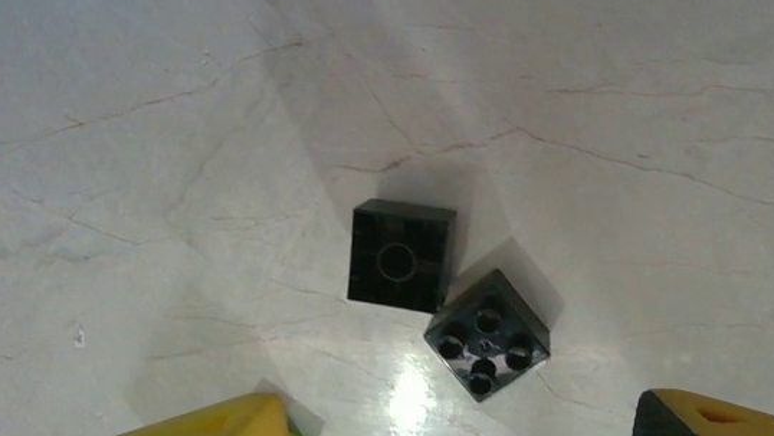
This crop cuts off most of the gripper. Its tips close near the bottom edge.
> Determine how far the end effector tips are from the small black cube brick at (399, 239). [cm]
Something like 9.6cm.
